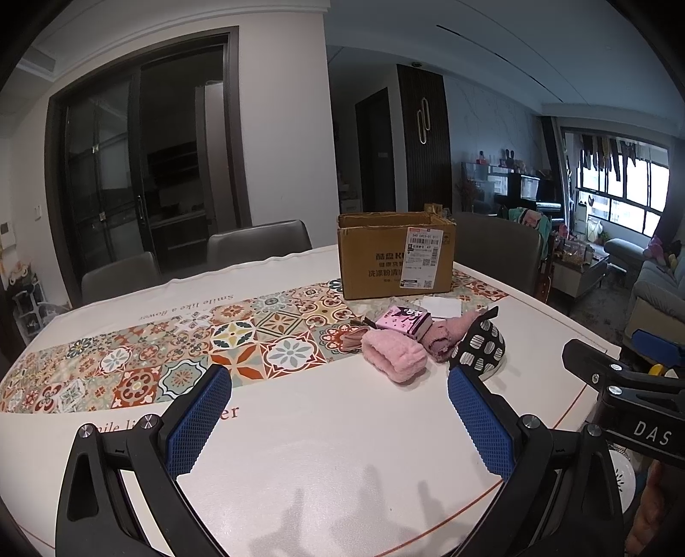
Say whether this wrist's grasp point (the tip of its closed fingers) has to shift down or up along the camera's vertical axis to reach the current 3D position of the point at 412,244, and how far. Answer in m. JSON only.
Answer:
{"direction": "up", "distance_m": 0.125}

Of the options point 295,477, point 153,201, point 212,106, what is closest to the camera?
point 295,477

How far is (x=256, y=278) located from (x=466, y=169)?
301.8 cm

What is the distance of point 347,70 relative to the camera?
2.264 meters

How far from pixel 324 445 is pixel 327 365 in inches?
5.15

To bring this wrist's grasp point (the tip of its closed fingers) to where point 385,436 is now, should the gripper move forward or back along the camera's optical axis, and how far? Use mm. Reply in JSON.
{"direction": "forward", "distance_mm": 113}

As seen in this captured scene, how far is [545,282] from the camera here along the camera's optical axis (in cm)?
124.2

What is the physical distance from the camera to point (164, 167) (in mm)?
2703

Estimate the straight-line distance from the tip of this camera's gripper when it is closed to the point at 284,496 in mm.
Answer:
171

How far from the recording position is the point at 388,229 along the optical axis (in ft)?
1.525

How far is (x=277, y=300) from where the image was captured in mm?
561

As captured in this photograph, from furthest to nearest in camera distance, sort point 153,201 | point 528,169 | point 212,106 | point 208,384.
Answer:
point 528,169 > point 153,201 > point 212,106 > point 208,384

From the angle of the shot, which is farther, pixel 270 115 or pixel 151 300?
pixel 270 115

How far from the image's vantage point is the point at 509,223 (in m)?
0.598

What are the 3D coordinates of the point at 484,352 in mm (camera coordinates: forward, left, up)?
(287, -181, -76)

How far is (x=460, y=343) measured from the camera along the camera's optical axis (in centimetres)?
29.8

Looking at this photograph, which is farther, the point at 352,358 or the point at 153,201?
the point at 153,201

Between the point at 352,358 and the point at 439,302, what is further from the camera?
the point at 439,302

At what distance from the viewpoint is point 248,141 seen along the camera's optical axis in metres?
1.334

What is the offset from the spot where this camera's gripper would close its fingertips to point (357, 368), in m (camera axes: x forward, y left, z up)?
(0.217, -0.025, -0.069)

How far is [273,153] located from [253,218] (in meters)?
0.428

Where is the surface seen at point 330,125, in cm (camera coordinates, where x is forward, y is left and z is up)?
(146.1, 6.0, 107.6)

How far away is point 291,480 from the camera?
20.2 centimetres

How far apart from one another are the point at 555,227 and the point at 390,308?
397.7 centimetres

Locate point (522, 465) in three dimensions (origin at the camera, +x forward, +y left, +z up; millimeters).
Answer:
(44, -47, -44)

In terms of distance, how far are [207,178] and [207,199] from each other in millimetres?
149

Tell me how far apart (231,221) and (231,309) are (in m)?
1.249
